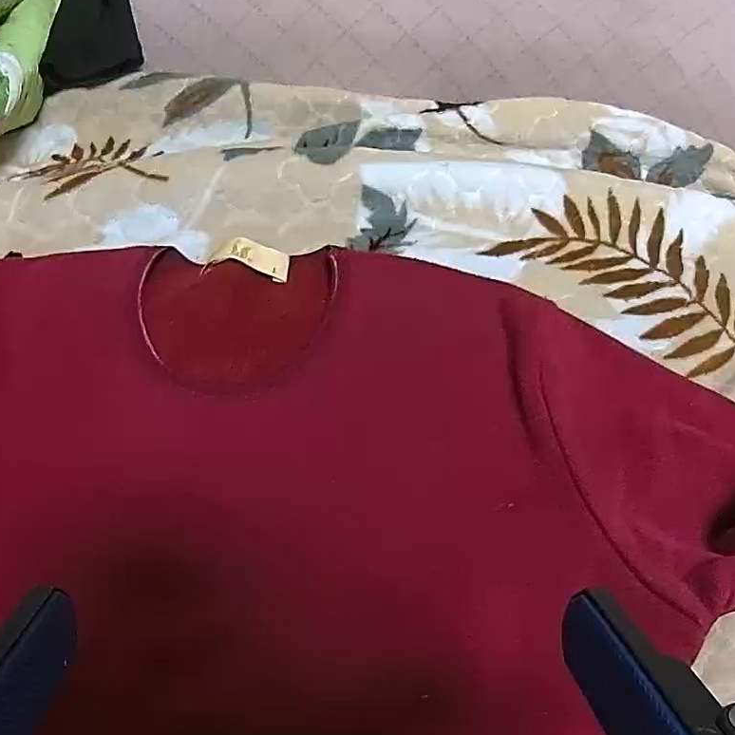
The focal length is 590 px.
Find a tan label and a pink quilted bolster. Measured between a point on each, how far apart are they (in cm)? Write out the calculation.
Tan label: at (246, 255), depth ≈ 29.3 cm
Pink quilted bolster: at (449, 9), depth ≈ 36.5 cm
Gap across the image ≈ 27.8 cm
Depth gap = 36.5 − 29.3 = 7.2 cm
Distance = √(gap across the image² + depth gap²) = √(27.8² + 7.2²) = 28.7 cm
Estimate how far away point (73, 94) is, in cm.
42.4
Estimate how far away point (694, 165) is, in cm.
37.1
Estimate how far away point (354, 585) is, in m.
0.20
